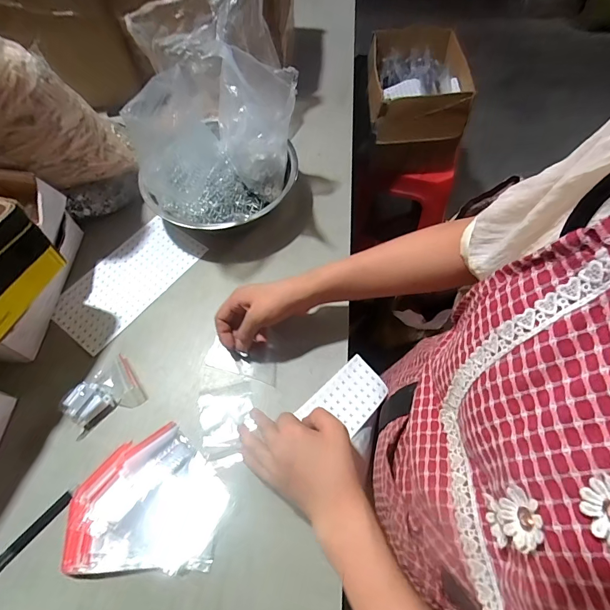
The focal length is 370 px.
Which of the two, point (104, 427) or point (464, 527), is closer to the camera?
point (464, 527)

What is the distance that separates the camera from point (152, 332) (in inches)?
21.07

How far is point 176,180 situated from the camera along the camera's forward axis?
569 millimetres

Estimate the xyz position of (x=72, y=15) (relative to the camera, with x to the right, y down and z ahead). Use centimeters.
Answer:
(-41.8, -51.9, 66.2)

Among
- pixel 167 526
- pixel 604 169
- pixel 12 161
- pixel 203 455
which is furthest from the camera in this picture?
pixel 12 161

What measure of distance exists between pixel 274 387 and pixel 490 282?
0.318 metres

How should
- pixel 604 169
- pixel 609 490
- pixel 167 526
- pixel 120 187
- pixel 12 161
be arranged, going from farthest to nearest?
pixel 120 187, pixel 12 161, pixel 167 526, pixel 604 169, pixel 609 490

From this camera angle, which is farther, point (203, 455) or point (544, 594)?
point (203, 455)

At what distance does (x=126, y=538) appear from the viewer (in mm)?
392

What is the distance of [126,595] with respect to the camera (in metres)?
0.380

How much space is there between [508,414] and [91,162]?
638 mm

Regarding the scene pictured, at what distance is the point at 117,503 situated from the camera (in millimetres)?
402

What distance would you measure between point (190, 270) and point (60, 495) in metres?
0.331

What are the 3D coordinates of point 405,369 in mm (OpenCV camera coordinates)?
(121, 78, 444)

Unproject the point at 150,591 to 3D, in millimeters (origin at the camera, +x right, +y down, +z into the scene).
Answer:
(-160, 297, 382)

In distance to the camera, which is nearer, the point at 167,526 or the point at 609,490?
the point at 609,490

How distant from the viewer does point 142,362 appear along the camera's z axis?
20.06 inches

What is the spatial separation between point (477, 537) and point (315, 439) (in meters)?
0.166

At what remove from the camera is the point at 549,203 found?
0.851ft

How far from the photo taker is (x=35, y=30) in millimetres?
690

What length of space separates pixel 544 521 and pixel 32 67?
66.2cm

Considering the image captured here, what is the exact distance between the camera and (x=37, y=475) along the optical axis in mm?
443
